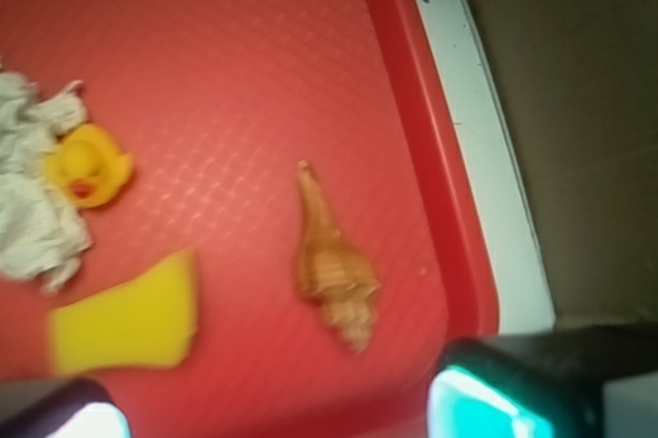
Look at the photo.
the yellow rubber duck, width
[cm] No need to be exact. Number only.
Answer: 3
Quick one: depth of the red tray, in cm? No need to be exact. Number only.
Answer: 21
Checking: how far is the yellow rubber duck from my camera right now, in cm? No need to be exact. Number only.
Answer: 19
